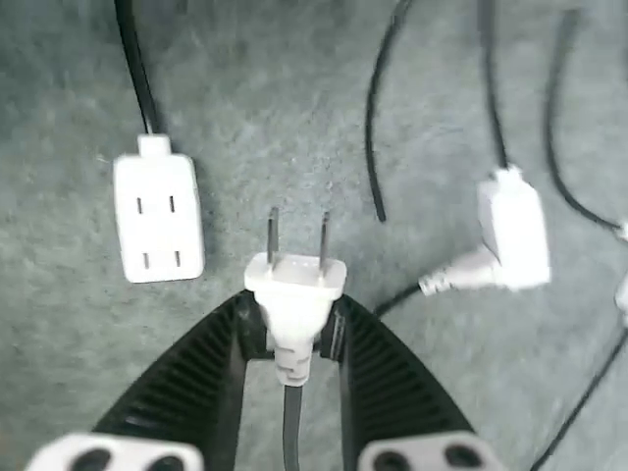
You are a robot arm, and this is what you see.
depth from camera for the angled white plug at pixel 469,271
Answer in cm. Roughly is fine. 22 cm
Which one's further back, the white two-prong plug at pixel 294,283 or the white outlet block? The white outlet block
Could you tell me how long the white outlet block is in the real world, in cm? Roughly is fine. 6 cm
